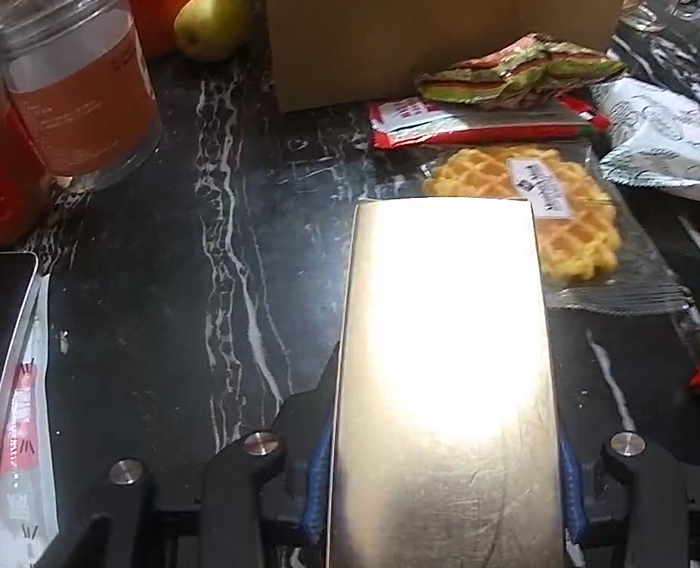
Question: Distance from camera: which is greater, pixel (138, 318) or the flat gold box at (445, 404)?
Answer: pixel (138, 318)

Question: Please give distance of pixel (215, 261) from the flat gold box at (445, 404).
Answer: 150 mm

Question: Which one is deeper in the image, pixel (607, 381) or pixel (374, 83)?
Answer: pixel (374, 83)

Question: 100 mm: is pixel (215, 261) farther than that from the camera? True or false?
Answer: true

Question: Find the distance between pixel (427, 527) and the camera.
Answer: 76 mm

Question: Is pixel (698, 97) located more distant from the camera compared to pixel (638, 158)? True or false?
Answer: true

